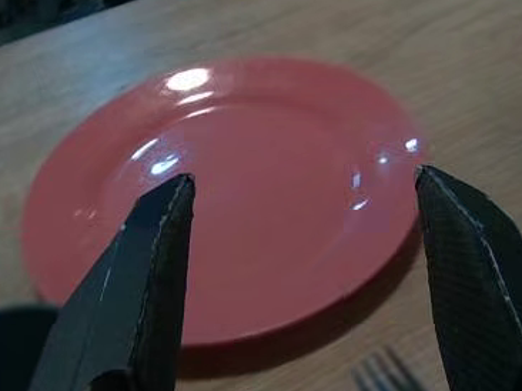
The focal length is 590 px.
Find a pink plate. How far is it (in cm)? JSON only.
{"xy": [301, 153], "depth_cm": 31.1}
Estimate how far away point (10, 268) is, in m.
0.28
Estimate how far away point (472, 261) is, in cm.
8.2
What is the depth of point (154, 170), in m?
0.32
